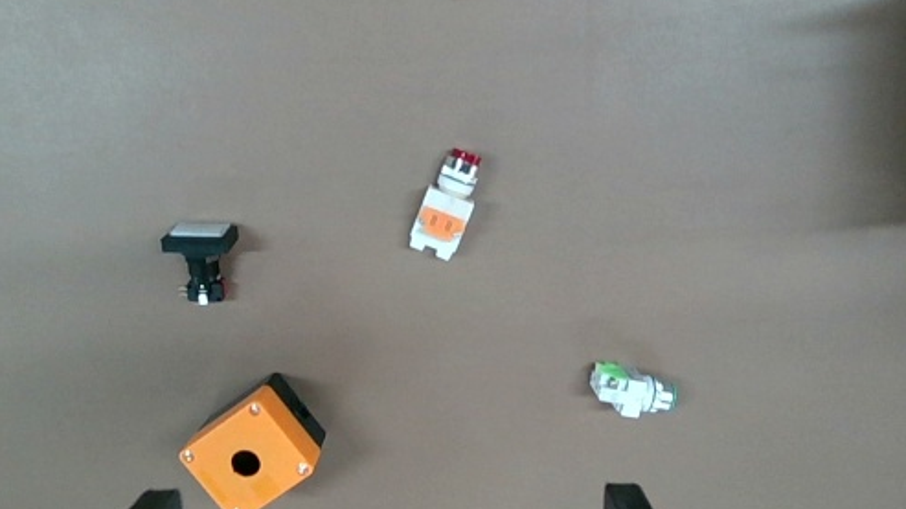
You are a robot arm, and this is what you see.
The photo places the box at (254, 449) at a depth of 528 mm.
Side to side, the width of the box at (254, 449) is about 92 mm.
